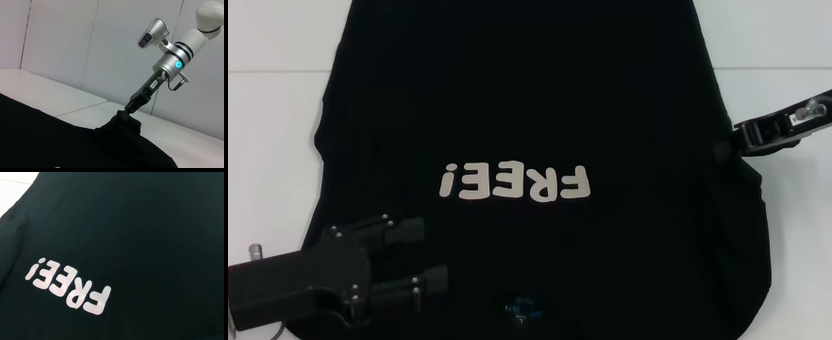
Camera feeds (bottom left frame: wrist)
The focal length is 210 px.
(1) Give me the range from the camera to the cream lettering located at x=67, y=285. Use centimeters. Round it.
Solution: approx. 36 cm
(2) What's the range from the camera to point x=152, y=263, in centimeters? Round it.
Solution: approx. 33 cm
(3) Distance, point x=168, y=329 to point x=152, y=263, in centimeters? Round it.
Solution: approx. 10 cm
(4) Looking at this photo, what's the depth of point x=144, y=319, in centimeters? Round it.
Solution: approx. 29 cm
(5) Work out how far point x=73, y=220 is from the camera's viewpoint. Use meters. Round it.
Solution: approx. 0.44 m
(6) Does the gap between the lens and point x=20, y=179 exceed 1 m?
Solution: nope
